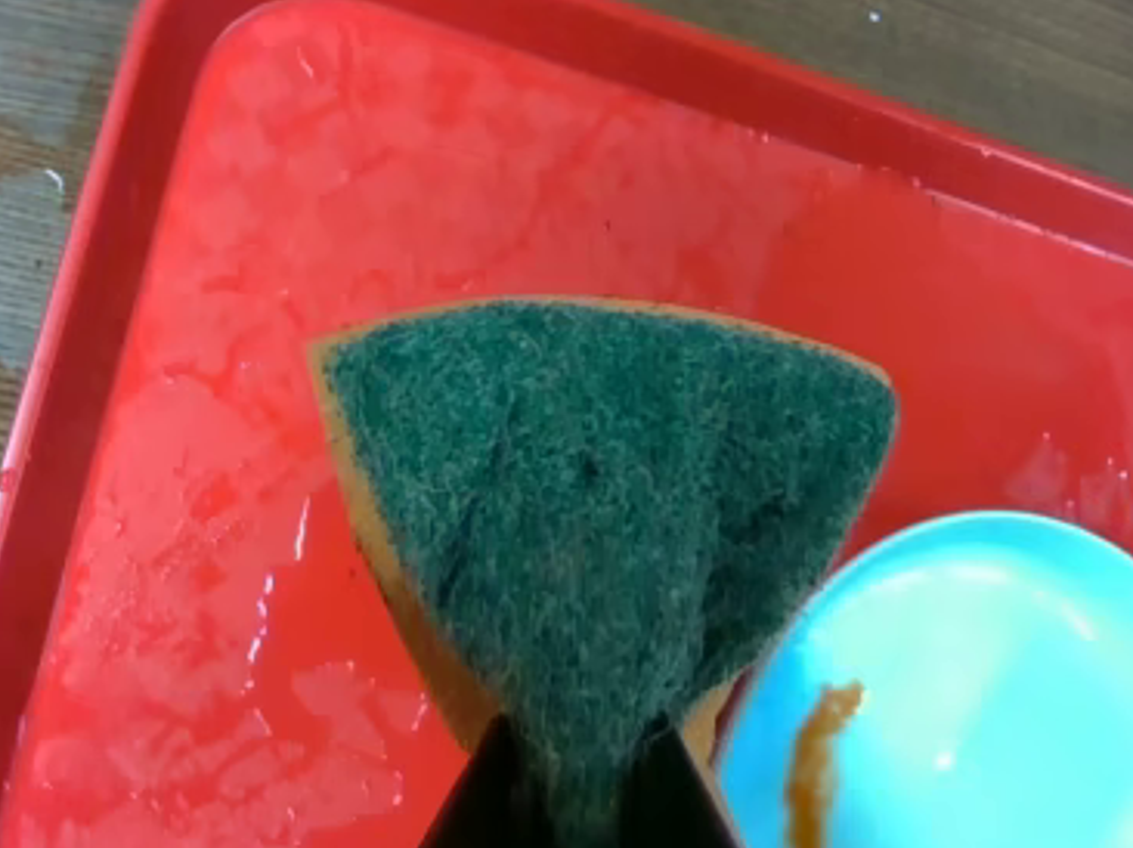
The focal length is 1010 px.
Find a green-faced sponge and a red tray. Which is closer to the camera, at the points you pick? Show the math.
Green-faced sponge: at (608, 456), depth: about 9.5 cm
Red tray: at (416, 128), depth: about 24.6 cm
Compare the depths: 9.5 < 24.6
Closer: green-faced sponge
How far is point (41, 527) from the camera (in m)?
0.196
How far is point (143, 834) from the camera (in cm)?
19.8
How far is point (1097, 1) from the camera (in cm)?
34.8
